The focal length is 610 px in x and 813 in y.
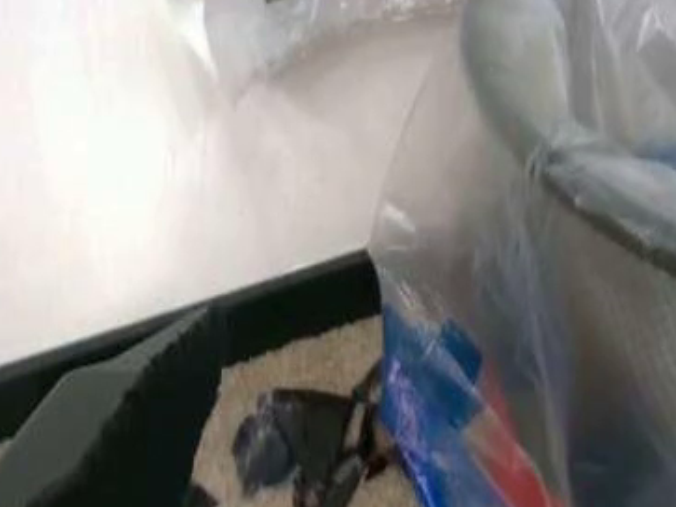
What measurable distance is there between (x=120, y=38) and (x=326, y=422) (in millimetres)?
232

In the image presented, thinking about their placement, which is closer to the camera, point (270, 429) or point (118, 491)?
point (118, 491)

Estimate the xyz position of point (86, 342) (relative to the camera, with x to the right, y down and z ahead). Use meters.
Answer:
(-0.181, 0.049, 0.459)

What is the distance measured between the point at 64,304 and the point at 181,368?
375mm

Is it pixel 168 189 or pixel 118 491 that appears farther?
pixel 168 189

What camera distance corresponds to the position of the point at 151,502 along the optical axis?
96 mm

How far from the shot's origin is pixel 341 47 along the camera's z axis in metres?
0.409

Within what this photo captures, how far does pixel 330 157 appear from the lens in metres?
0.450

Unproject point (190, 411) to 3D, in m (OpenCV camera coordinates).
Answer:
(-0.026, 0.021, 0.110)

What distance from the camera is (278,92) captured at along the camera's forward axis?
418 millimetres

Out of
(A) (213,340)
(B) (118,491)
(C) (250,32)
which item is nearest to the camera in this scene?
(B) (118,491)

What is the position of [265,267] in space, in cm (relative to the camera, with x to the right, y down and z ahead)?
(-5.4, 0.9, 47.6)

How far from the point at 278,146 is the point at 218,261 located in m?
0.082

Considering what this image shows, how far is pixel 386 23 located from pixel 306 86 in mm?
62

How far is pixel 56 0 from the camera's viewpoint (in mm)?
365

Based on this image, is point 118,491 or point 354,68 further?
point 354,68

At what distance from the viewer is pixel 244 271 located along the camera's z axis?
1.549ft

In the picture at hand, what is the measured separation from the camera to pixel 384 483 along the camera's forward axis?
41.5 centimetres

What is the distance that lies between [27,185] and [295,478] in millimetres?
221

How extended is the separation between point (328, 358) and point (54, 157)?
8.65 inches

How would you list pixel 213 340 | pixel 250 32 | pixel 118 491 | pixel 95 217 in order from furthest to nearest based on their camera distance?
pixel 95 217 > pixel 250 32 > pixel 213 340 > pixel 118 491

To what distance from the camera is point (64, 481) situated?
7.7 centimetres

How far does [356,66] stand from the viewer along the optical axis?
1.376 feet
